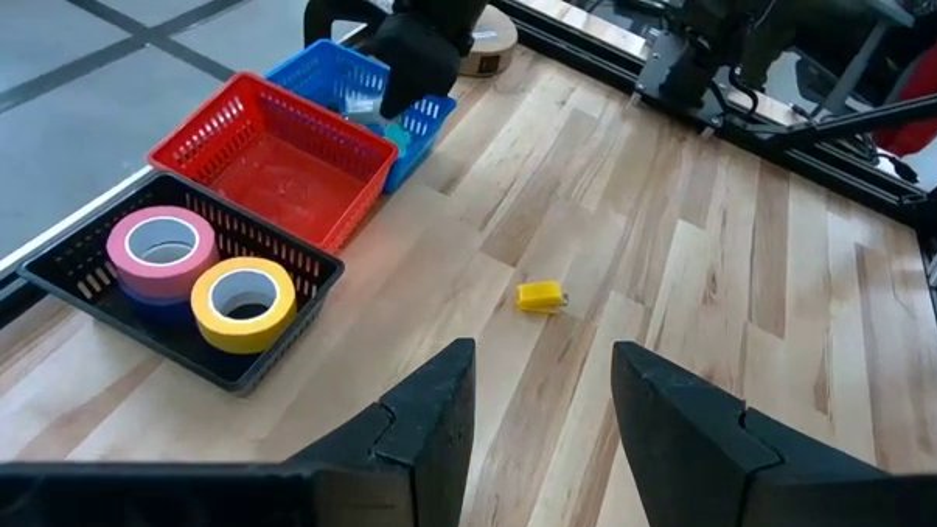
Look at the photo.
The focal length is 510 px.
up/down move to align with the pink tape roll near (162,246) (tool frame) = down by 3.8 cm
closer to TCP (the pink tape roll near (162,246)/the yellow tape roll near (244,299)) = the yellow tape roll
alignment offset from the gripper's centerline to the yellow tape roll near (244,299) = left by 18.3 cm; down by 6.9 cm
